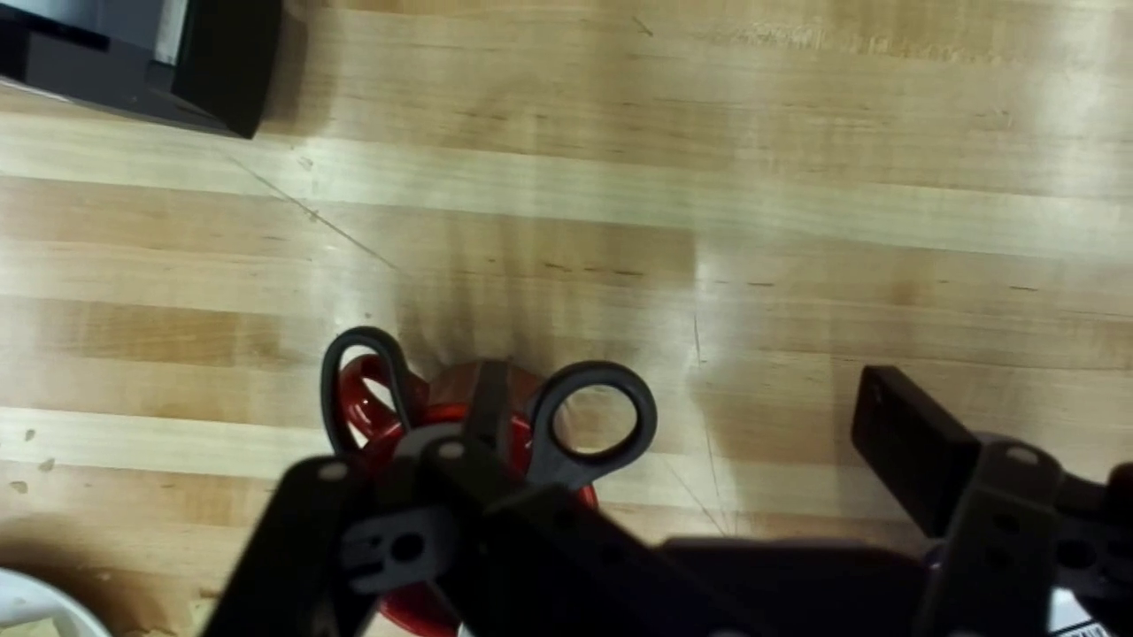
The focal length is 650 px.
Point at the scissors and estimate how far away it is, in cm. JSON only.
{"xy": [564, 467], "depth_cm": 20.9}
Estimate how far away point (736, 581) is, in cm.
8.7
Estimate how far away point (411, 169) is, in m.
0.279
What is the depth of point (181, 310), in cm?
28.9
